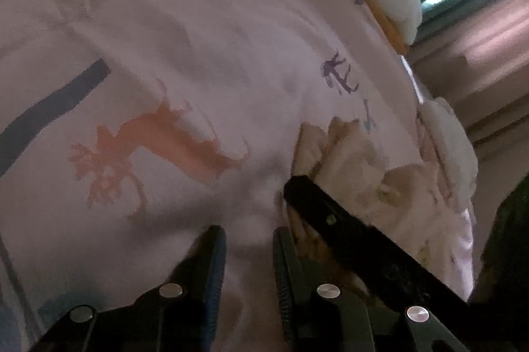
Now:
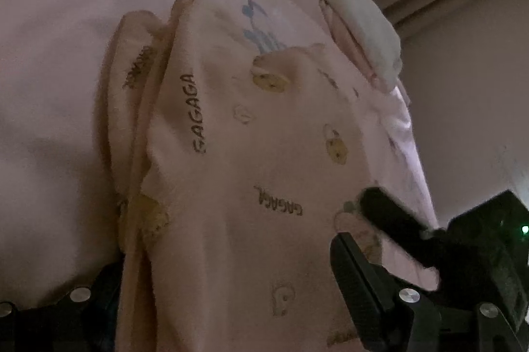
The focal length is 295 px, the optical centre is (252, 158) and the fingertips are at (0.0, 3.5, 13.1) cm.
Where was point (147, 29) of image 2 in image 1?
[319, 145]
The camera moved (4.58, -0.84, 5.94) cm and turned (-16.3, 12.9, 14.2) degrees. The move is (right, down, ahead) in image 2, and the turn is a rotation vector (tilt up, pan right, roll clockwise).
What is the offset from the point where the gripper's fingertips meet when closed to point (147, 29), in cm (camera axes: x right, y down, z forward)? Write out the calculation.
In image 1: (319, 145)
Lens distortion: too large to triangulate
Estimated depth ≈ 13.5 cm
Right of the camera ≈ -5.4 cm
Down from the camera ≈ -6.7 cm
From the fingertips = (right, down, depth) - fingertips = (-5.4, -6.7, 13.5) - (0.0, 3.5, 13.1) = (-5.4, -10.2, 0.4) cm
Between the fingers? no
